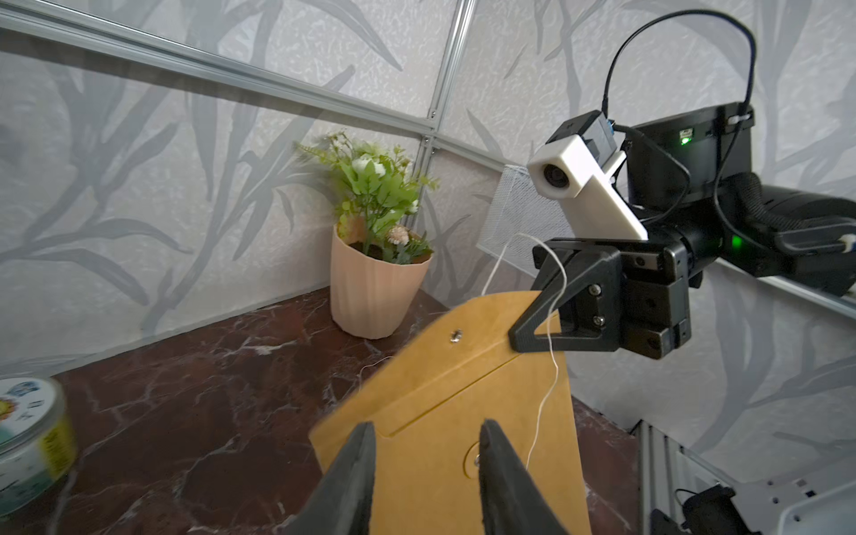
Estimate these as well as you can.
**Is 31 centimeters more than the distance from the fingertips to the potted plant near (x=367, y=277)? Answer yes or no.**
no

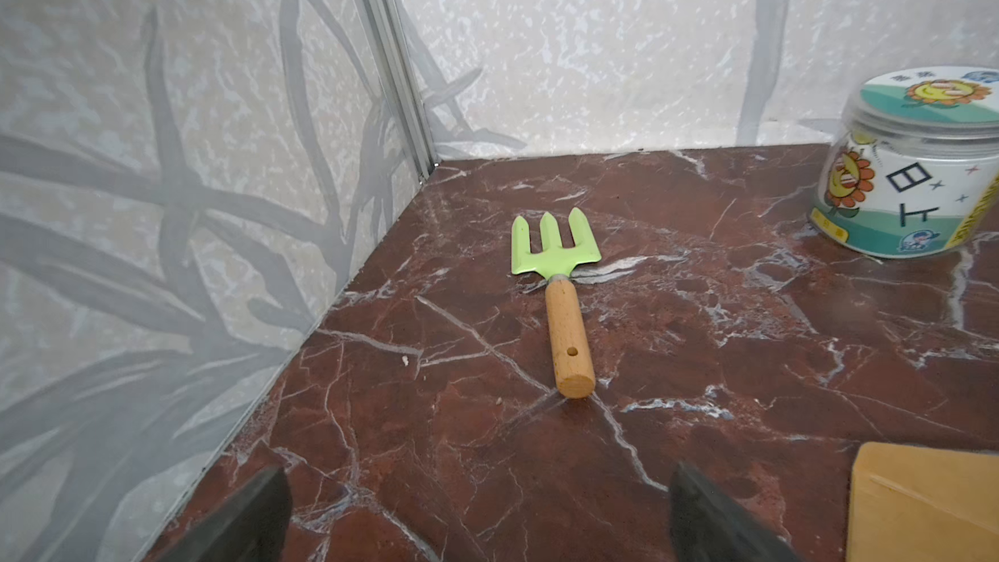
**Is 20 centimeters more than the distance from the fingertips to the green garden fork? Answer yes or no.**
yes

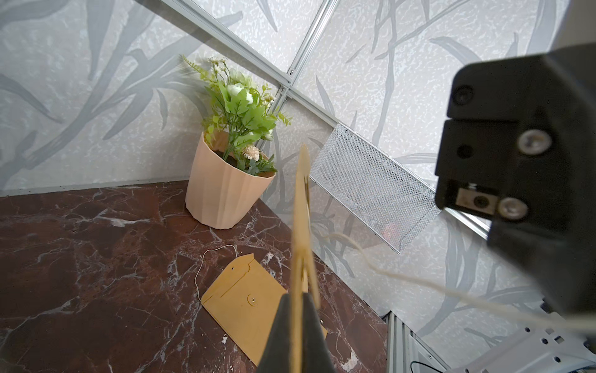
**Is 16 centimeters more than the distance from the fingertips to the potted plant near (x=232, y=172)? Answer yes or no.**
no

